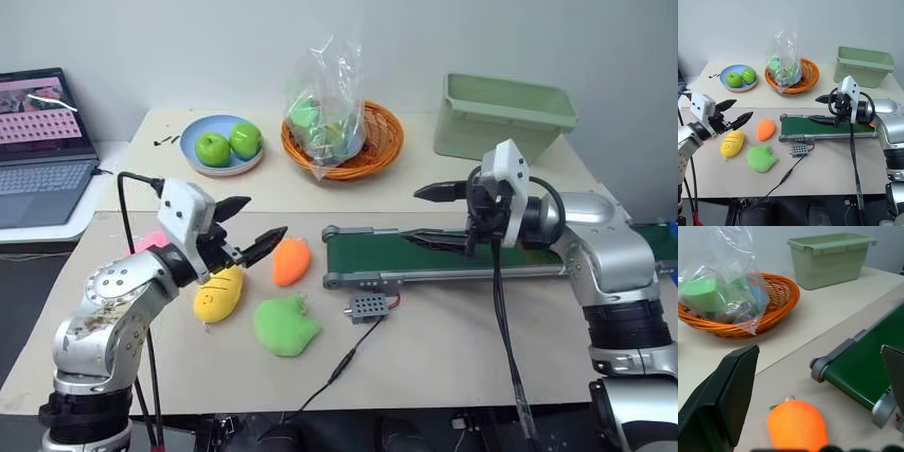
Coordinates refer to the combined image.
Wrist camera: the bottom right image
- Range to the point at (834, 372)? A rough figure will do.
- 25 cm
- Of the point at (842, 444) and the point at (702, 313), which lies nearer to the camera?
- the point at (842, 444)
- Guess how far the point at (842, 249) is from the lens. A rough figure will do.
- 57 cm
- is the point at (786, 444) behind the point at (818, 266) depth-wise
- no
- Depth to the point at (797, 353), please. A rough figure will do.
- 38 cm
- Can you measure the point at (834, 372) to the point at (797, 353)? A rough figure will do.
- 14 cm
